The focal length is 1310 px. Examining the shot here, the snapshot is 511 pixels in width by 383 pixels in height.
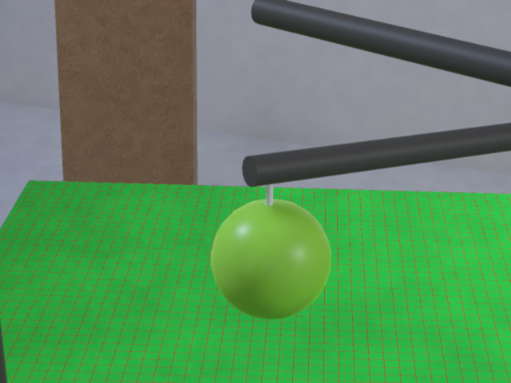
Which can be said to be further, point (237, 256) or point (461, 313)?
point (461, 313)

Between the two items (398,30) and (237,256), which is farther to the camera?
(398,30)

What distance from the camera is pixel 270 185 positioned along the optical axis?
454 mm

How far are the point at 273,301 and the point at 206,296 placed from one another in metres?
0.443

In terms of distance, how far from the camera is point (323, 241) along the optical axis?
1.502ft

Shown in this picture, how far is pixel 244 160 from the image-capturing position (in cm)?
45.1

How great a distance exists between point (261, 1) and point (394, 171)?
122.45 inches

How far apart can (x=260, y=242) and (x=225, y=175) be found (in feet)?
10.481

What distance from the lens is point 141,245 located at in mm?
968

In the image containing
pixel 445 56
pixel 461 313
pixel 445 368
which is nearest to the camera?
pixel 445 56

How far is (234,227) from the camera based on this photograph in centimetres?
45.4

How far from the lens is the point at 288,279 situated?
1.465ft

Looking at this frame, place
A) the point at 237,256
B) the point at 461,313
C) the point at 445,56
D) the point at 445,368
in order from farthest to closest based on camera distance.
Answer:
the point at 461,313
the point at 445,368
the point at 445,56
the point at 237,256

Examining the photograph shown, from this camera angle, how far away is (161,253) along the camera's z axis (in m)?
0.955

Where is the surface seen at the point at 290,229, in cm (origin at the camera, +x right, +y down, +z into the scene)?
(1.2, 1.3, 44.9)

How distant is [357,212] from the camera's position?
3.380 ft

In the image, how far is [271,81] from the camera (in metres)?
3.846

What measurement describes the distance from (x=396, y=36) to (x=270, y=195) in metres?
0.124

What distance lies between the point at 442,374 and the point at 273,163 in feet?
1.249

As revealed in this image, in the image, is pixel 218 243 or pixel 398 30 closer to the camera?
pixel 218 243

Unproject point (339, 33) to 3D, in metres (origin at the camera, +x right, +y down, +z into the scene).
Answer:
(0.036, -0.068, 0.565)

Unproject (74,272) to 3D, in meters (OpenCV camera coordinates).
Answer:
(-0.127, 0.057, 0.923)
